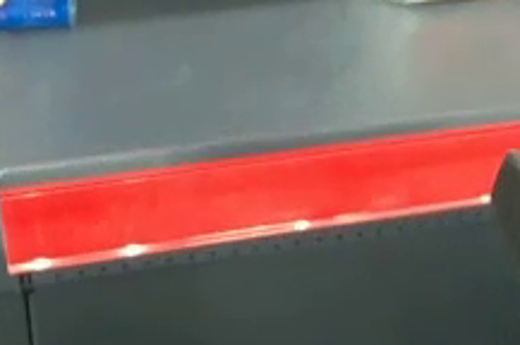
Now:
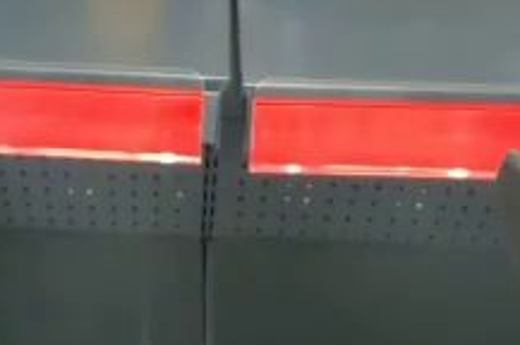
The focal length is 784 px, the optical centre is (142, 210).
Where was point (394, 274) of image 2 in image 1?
[224, 293]
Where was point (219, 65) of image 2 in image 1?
out of view
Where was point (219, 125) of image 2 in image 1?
out of view
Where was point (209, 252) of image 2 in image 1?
[32, 307]
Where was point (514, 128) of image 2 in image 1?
[288, 178]
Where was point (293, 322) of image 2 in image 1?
out of view
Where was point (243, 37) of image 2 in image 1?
out of view
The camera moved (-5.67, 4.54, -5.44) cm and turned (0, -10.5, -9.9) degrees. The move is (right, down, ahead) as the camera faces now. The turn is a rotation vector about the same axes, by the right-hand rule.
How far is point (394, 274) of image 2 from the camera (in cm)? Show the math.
In image 1: (224, 293)
Lens distortion: small
Corrected for the turn = (224, 293) rotated by (0, 10.5, 9.9) degrees = (357, 322)
Parallax in y = 322 - 274 = 48 px
Pixels from centre = 322 - 210 = 112 px
Depth = (focal length · move down - pixels from centre · move ahead) / parallax = (784 · 4.54 - 112 · (-5.44)) / 48 = (3559.36 - (-609.28)) / 48 = 4168.64 / 48 = 86.8 cm
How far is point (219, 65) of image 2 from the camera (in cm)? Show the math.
In image 1: out of view, so can't triangulate
Estimated depth ≈ 42.0 cm
